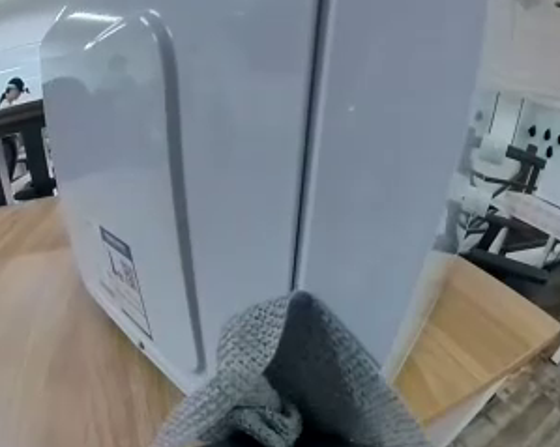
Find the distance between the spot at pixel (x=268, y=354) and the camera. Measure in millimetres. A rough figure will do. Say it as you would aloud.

Seventy-nine millimetres

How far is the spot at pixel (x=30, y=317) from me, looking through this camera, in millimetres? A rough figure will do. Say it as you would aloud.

Two hundred forty-six millimetres

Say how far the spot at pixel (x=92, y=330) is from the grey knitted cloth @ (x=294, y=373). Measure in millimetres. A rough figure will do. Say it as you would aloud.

Two hundred forty-nine millimetres

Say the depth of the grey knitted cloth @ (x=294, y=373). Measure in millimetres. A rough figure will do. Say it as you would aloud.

Eighty-three millimetres

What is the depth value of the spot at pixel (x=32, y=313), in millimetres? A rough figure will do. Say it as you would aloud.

Two hundred fifty-two millimetres

